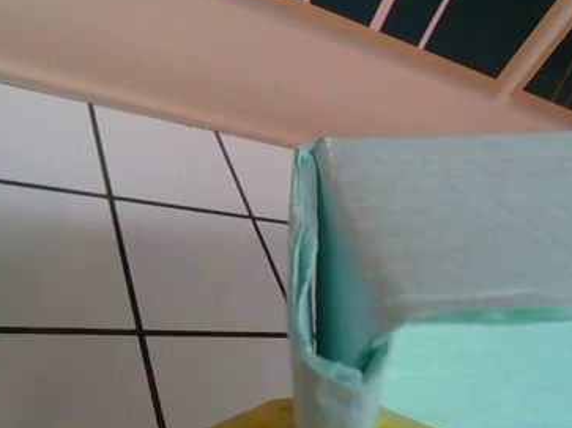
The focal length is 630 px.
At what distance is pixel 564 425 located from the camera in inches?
4.40

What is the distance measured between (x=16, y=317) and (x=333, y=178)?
10.04 inches

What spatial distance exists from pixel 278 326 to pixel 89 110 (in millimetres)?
201

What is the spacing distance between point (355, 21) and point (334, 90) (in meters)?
0.066

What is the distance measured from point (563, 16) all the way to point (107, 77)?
42.2cm

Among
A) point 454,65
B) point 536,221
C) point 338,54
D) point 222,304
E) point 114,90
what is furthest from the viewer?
point 454,65

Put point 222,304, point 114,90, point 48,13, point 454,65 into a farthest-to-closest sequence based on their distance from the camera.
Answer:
point 454,65
point 114,90
point 48,13
point 222,304

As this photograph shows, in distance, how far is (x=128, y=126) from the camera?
1.451ft

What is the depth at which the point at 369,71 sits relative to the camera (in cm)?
55.2

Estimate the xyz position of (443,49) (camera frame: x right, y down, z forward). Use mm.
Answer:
(144, -150, 563)

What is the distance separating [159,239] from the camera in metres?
0.371

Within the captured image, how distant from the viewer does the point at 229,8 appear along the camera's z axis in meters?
0.466

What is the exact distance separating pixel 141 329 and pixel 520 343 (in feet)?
0.801

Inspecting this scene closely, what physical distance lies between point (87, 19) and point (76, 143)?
0.098m

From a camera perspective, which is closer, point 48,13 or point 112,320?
point 112,320

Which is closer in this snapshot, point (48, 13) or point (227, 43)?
point (48, 13)

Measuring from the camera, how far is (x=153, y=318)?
32.4 centimetres

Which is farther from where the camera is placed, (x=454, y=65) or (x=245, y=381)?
(x=454, y=65)

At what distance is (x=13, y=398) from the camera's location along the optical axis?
0.257m

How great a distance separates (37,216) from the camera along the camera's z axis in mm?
338

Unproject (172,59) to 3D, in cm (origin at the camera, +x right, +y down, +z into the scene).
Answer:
(-8.7, -11.9, 48.0)

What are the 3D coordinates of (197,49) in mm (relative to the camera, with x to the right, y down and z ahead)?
(-68, -127, 482)

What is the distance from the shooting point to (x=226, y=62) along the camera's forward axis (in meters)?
0.497
